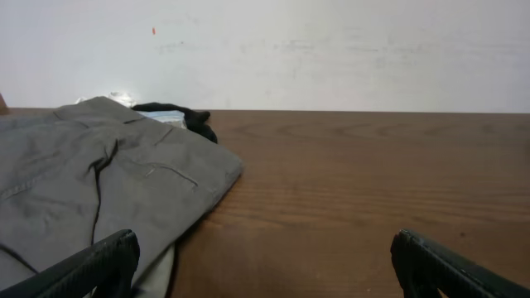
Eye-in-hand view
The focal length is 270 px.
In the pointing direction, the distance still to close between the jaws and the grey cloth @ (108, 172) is 22.2 centimeters.
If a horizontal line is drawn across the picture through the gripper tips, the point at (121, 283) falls below it.
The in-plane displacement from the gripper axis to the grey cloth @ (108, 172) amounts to 20.4 centimeters to the left and 10.5 centimeters down.
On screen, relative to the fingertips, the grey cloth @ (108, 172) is higher.
